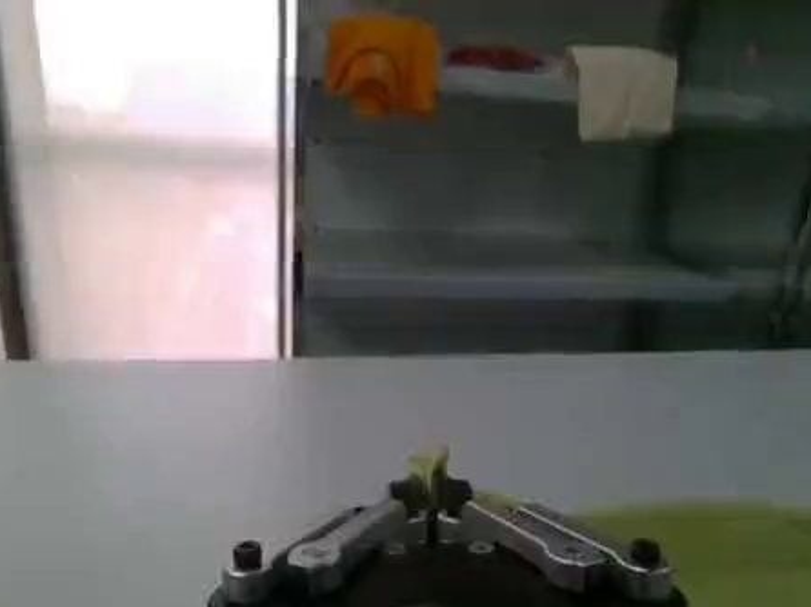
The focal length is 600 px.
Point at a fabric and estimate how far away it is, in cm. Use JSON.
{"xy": [382, 48], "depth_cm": 96.0}
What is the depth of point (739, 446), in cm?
43.7
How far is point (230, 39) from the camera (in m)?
1.419
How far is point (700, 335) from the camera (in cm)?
139.7
